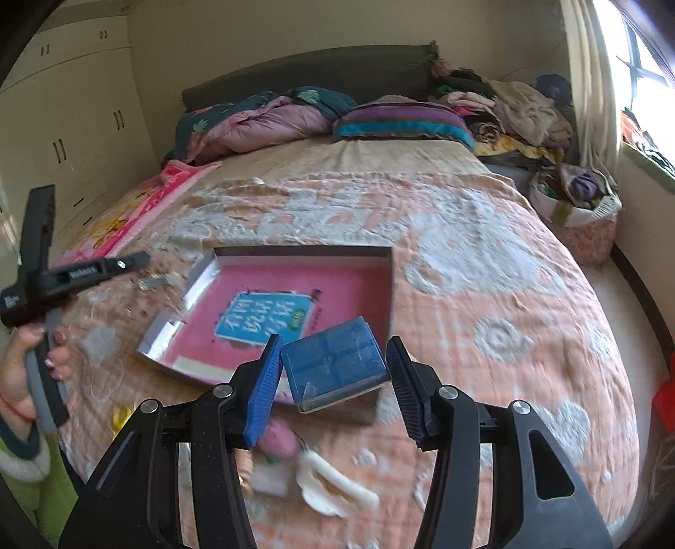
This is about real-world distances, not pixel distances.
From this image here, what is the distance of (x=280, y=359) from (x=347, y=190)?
0.553 metres

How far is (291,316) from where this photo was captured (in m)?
0.317

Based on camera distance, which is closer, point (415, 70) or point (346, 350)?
point (346, 350)

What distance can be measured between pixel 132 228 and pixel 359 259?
0.789 metres

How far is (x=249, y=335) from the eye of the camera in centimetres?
30.4

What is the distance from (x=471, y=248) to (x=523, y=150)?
133.1cm

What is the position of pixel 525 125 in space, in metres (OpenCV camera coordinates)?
(1.082, -0.862, 0.980)

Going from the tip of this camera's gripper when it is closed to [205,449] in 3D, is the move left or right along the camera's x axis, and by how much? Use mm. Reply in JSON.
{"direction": "left", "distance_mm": 33}

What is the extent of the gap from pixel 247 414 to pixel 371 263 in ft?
1.025

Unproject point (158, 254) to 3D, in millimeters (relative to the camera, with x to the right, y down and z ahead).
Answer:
(-422, -53, 511)

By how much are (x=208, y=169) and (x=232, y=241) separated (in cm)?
85.9

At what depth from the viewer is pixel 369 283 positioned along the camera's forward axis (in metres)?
0.346

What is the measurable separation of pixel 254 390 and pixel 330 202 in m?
0.530

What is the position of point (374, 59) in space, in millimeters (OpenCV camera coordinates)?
(281, -1577, 1370)

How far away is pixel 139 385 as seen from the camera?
0.252 meters

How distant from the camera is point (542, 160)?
1.064 metres

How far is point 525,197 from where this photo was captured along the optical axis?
119.2 cm

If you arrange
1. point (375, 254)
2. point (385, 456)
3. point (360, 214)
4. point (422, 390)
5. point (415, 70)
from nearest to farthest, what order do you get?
point (422, 390) < point (385, 456) < point (375, 254) < point (360, 214) < point (415, 70)

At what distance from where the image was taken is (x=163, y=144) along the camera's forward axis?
207.8 cm

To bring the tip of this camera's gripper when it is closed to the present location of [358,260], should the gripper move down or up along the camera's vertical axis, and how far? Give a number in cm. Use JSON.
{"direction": "up", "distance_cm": 6.1}

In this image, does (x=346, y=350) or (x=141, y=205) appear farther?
(x=141, y=205)

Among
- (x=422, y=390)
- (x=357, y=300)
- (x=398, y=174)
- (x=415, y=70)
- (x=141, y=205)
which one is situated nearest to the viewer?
(x=422, y=390)

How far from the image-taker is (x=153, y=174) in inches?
87.16

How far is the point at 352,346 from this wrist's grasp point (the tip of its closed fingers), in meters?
0.023

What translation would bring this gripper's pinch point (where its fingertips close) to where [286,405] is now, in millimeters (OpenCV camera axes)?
(-44, 75, 75)

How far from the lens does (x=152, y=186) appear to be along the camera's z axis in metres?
1.117

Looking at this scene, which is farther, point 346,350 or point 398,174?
point 398,174
